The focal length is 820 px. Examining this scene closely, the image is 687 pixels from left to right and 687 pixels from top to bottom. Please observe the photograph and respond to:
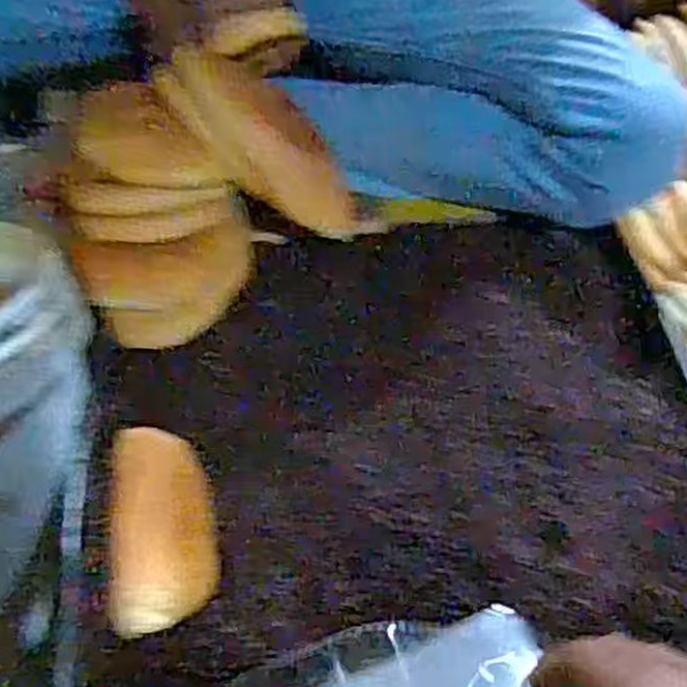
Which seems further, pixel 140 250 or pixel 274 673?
pixel 140 250

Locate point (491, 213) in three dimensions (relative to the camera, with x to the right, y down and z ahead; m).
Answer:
(0.128, -0.110, 0.715)

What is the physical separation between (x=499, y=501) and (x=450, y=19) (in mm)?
403

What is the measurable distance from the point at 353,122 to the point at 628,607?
1.505 ft

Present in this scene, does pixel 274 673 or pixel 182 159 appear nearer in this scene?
pixel 274 673

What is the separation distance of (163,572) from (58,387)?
0.559ft

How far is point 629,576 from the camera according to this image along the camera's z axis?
1.722ft

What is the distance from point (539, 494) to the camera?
57.6cm

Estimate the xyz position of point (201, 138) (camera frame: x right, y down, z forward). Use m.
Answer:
(-0.113, -0.163, 0.702)

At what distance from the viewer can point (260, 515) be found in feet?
1.898

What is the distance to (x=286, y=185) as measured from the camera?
2.330 feet

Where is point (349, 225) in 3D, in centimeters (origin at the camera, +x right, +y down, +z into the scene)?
(0.6, -10.0, 72.5)

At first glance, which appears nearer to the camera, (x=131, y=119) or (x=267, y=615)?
(x=267, y=615)

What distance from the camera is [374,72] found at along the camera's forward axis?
72.7cm

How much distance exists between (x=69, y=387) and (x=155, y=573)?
17.3 cm

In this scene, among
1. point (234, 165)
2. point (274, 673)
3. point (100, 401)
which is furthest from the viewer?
point (234, 165)

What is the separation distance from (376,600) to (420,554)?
0.046 metres

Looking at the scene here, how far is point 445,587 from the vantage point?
53.9 centimetres

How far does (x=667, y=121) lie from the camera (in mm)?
671

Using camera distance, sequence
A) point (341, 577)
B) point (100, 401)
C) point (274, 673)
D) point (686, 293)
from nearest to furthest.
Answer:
point (274, 673) → point (341, 577) → point (100, 401) → point (686, 293)

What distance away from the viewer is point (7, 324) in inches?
22.09

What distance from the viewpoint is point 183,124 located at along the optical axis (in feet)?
2.299

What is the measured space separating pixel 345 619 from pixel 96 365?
27.8 cm
